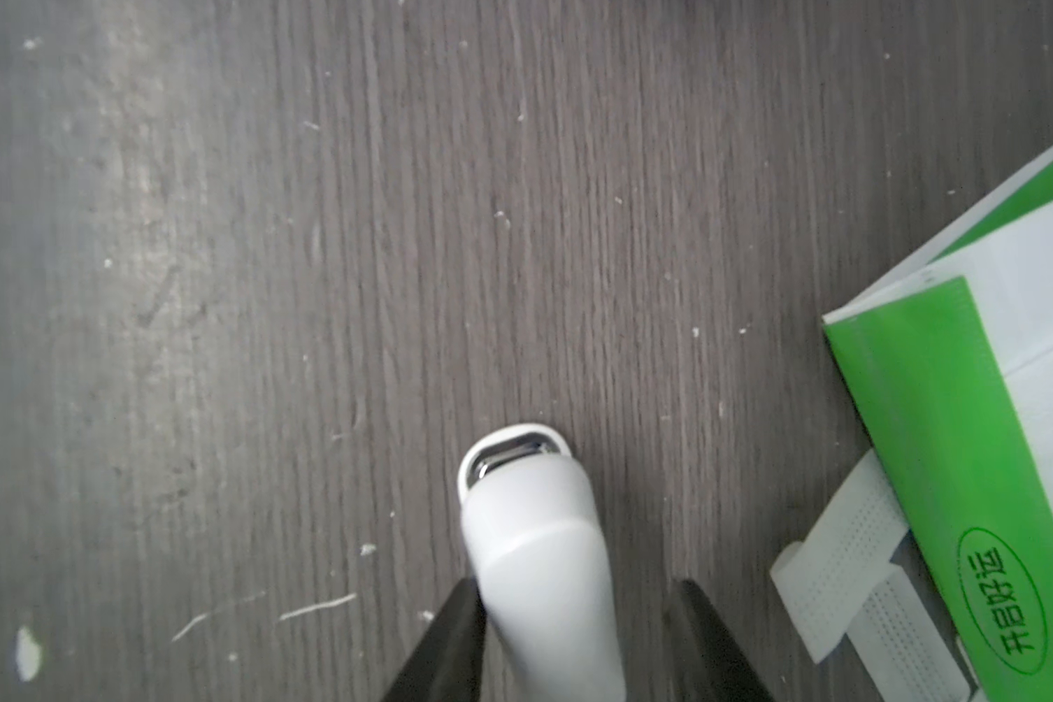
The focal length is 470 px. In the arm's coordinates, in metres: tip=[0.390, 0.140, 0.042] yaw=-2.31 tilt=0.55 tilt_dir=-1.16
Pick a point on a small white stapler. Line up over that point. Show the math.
Small white stapler: pixel (540, 565)
Going straight down, the gripper lands at: (594, 601)
Offset right in the image ≈ -0.014 m
Offset up in the image ≈ 0.013 m
Image right, in the arm's axes = (cos(yaw), sin(yaw)) = (cos(-2.31), sin(-2.31)) = (-0.674, -0.739)
Image up, in the arm's axes = (-sin(yaw), cos(yaw)) = (0.739, -0.674)
Move = offset right * image right + offset up * image up = -0.014 * (-0.674, -0.739) + 0.013 * (0.739, -0.674) = (0.019, 0.002) m
New position = tip + move = (0.390, 0.140) + (0.019, 0.002) = (0.409, 0.142) m
Length of the move = sqrt(0.019^2 + 0.002^2) = 0.019 m
Lined up before moving (within 0.02 m)? 0.019 < 0.02, so yes
